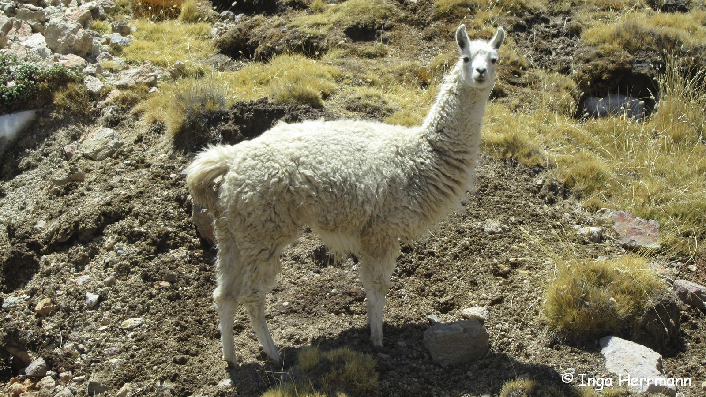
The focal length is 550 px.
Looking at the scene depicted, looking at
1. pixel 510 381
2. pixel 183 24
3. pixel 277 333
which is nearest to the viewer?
pixel 510 381

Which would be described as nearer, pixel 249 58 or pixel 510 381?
pixel 510 381

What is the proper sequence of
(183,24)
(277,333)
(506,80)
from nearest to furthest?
(277,333)
(506,80)
(183,24)

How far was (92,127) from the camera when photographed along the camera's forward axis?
910 cm

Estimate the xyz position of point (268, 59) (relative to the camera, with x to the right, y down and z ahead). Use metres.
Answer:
(-1.77, -2.89, 11.40)

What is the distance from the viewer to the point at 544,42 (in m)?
11.8

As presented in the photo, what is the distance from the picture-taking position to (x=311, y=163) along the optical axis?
211 inches

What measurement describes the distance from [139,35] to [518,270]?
9526mm

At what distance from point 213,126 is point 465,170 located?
4299 millimetres

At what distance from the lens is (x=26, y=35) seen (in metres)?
10.8

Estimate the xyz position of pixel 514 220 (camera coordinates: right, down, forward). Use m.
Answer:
(2.20, 0.30, 7.46)

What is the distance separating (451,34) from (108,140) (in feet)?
24.1

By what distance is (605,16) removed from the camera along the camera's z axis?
12375 mm

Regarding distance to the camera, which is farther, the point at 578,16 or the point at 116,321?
the point at 578,16

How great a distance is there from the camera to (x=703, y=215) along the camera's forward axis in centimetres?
704

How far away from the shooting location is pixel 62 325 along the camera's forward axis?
252 inches

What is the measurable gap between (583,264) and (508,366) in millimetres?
1490

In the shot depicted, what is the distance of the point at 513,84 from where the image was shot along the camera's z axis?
10719mm

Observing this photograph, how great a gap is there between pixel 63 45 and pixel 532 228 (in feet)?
29.9

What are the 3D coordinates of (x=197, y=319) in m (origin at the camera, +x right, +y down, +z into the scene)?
(-1.84, 1.43, 6.46)

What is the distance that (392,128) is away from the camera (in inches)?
245

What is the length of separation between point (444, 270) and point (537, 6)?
821cm

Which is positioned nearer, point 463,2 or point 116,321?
point 116,321
